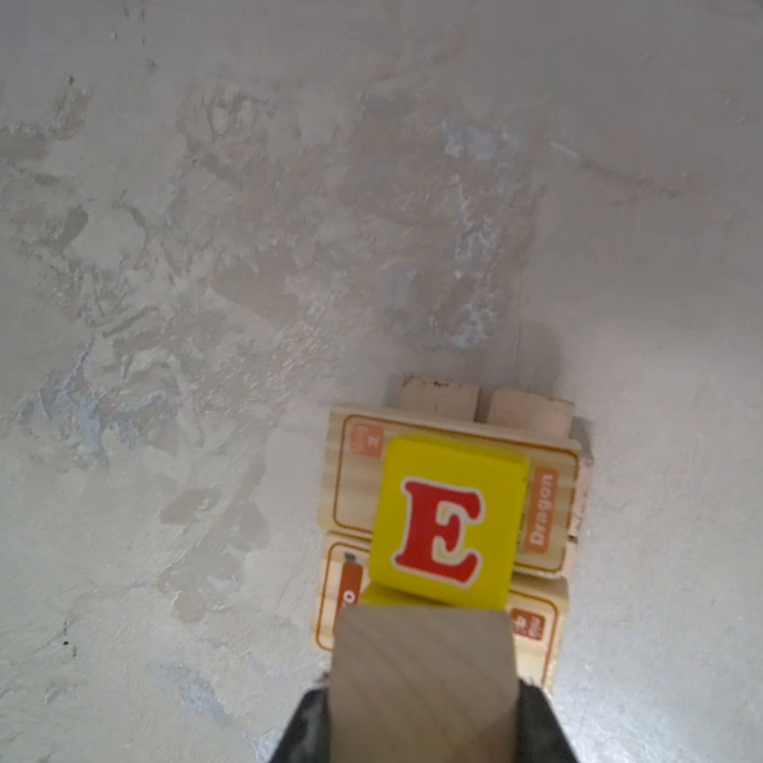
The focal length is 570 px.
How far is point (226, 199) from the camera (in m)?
0.22
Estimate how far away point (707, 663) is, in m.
0.19
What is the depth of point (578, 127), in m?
0.19
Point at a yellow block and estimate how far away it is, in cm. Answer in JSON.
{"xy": [453, 494], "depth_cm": 11.2}
